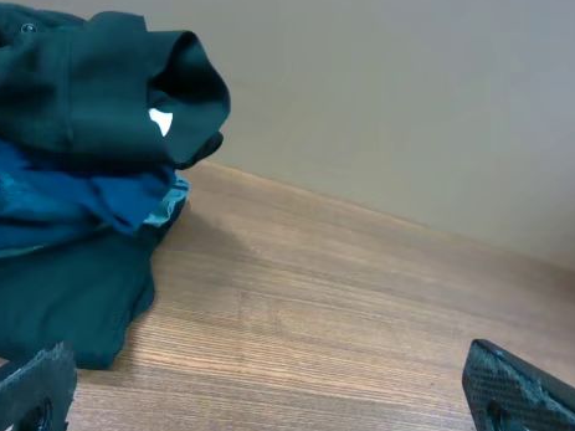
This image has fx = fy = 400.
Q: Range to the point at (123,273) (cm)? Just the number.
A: 30.3
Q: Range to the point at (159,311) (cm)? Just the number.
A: 32.6
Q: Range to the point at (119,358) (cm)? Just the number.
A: 27.6
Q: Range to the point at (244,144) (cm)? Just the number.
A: 61.1
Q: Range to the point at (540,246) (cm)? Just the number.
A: 79.0
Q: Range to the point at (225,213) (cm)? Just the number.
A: 49.9
